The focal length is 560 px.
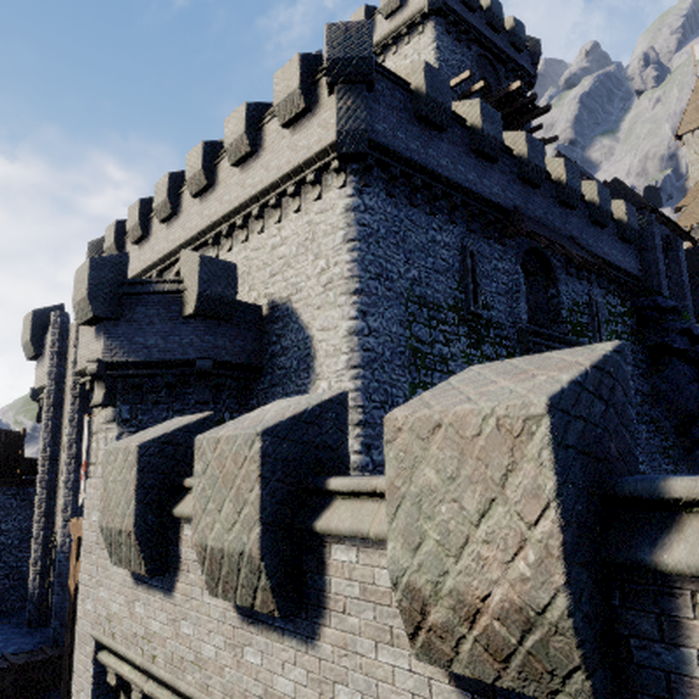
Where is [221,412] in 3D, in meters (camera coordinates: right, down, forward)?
(-4.03, 1.97, 17.29)

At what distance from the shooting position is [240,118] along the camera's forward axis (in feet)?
63.6

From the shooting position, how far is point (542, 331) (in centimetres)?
2078

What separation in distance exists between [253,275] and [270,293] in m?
1.37

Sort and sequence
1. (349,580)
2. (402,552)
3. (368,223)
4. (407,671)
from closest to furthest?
(402,552) < (407,671) < (349,580) < (368,223)

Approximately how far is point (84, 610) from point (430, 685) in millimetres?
7799

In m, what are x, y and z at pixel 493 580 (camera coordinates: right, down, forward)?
(0.87, 1.42, 3.47)

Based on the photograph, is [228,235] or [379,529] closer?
[379,529]

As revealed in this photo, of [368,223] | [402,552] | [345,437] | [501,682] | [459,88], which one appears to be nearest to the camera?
[501,682]

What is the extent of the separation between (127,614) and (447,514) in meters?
6.81

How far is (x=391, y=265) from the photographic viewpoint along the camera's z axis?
16.5 metres

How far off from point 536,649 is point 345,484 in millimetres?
2304

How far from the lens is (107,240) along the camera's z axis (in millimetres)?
28211

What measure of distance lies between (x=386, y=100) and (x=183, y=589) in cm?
1479

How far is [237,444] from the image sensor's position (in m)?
5.76

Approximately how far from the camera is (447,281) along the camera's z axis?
60.0ft

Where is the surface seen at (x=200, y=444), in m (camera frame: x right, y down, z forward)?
(-1.72, 1.08, 6.32)

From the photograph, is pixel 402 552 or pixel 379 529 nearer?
pixel 402 552

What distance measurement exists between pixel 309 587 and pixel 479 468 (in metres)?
2.68

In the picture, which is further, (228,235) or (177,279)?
(228,235)

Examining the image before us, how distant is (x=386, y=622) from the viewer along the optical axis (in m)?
4.70

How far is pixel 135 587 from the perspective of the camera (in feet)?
27.1

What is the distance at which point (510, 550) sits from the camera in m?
3.42
